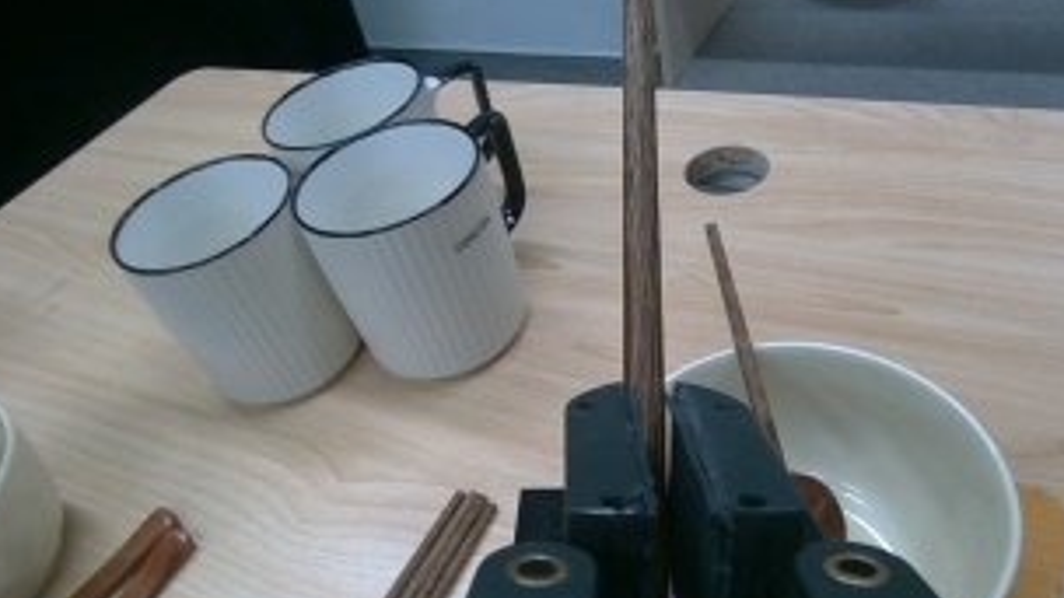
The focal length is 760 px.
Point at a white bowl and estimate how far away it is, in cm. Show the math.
Location: (880, 435)
Endpoints: (760, 361), (1017, 555)
Span in pixels = sqrt((1017 - 760)**2 + (555 - 361)**2) = 322 px
True span ~ 10.0 cm
Distance = focal length * true span / span in pixels = 760 * 10.0 / 322 = 23.6 cm
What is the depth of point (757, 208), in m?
0.421
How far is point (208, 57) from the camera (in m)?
1.573
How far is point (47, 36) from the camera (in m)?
1.315
